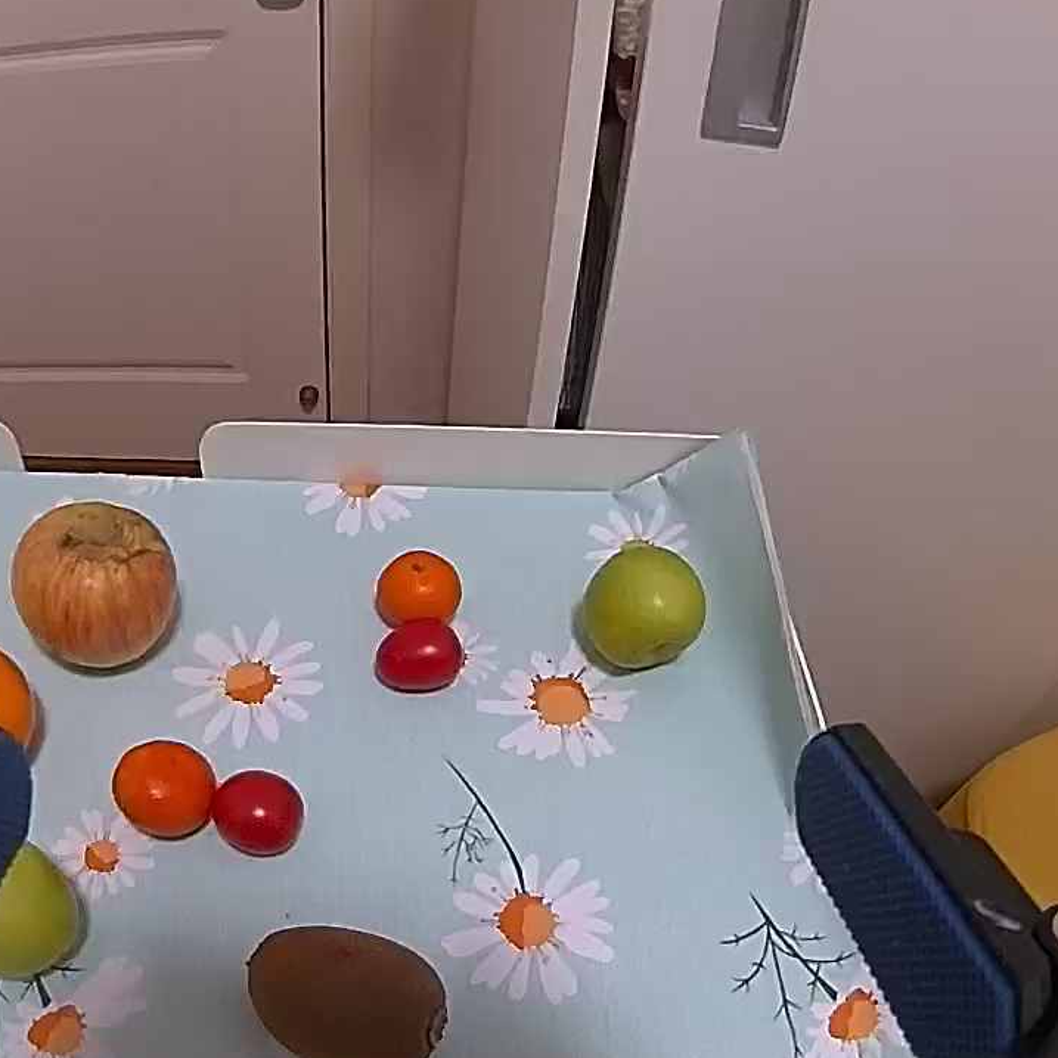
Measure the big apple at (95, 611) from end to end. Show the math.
Real span ≈ 7.2 cm
Edge pixels: (95, 500), (95, 672)
Apparent span = 672 − 500 = 172 px
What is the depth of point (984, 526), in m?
0.603
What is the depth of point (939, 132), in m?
0.406
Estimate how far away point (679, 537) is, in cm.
43.6
